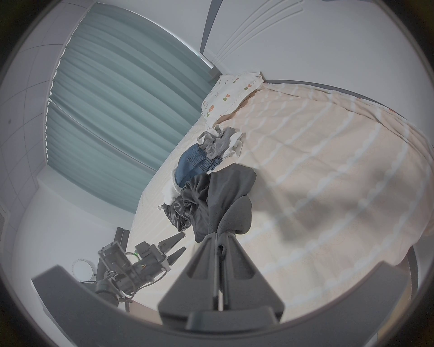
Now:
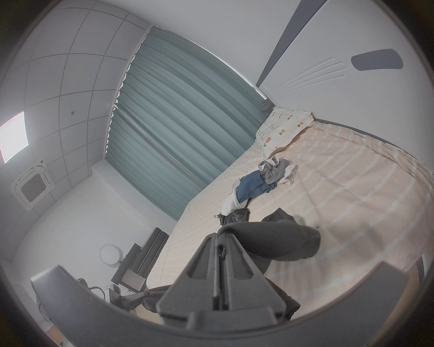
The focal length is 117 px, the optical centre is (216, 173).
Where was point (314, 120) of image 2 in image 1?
[265, 81]
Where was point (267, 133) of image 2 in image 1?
[210, 102]
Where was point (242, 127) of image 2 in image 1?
[187, 101]
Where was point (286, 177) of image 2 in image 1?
[231, 147]
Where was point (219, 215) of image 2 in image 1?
[163, 206]
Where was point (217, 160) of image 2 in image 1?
[165, 141]
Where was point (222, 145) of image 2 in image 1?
[167, 124]
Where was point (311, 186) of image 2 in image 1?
[264, 156]
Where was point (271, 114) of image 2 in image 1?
[217, 82]
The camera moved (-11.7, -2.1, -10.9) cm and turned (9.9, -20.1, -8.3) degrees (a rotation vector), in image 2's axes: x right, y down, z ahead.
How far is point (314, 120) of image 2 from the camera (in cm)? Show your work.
Same point in image 1: (265, 81)
Lens distortion: too large to triangulate
Estimated depth ~ 53.8 cm
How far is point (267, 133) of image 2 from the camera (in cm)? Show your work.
Same point in image 1: (210, 102)
Lens distortion: too large to triangulate
Estimated depth ~ 89.1 cm
